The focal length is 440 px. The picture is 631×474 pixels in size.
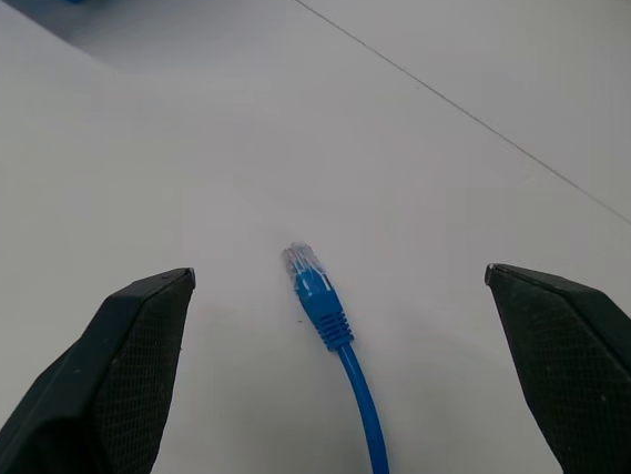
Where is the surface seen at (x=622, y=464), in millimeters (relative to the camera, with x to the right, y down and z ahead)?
(42, 31, 61)

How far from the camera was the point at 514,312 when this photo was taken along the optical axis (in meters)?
0.09

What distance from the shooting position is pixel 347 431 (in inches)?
5.60

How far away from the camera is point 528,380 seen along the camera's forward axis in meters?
0.09

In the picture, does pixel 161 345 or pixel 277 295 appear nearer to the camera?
pixel 161 345

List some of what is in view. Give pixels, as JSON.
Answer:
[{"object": "blue cable", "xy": [356, 376]}]

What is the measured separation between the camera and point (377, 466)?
13.1 centimetres

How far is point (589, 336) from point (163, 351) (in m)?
0.07

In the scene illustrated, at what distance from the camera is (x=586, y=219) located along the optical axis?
0.25 m

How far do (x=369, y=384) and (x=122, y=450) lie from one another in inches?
4.16

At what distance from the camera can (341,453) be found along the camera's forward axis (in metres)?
0.14

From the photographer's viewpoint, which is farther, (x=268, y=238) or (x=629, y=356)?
(x=268, y=238)

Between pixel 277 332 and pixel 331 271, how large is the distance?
3.3 centimetres

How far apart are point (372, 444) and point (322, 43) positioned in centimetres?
20.5

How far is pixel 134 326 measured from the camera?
0.07 meters

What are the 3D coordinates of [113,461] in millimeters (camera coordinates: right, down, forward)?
(-28, 31, 59)

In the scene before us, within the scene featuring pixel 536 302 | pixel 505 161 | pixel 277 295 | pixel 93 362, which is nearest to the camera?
pixel 93 362

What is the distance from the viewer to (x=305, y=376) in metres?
0.15
